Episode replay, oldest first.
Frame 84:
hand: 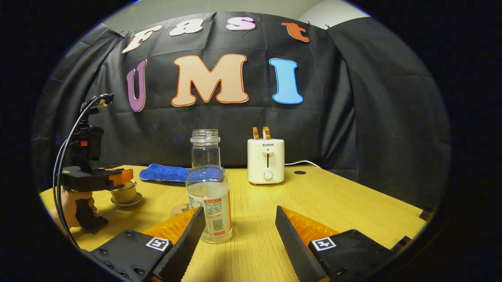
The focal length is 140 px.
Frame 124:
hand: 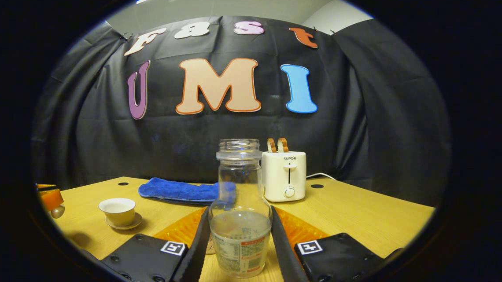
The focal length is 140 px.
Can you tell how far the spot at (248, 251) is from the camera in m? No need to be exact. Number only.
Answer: 0.09
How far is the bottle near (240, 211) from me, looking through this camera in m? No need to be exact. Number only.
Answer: 0.11
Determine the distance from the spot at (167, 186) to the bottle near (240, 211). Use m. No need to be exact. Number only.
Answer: 0.46
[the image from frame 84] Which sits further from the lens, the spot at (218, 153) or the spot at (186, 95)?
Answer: spot at (186, 95)
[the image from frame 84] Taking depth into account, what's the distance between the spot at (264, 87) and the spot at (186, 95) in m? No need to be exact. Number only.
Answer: 0.40
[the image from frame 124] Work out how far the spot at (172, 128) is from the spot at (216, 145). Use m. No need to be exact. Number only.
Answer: 0.23
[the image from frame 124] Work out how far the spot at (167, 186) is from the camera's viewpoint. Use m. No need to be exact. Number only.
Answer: 0.43
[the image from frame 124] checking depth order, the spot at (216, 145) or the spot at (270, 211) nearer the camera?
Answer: spot at (270, 211)
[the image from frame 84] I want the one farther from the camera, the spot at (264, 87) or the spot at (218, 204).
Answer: spot at (264, 87)
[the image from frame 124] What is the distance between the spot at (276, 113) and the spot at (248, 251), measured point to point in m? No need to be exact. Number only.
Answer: 0.62
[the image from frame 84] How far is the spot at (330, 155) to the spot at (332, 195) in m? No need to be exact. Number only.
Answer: 0.46
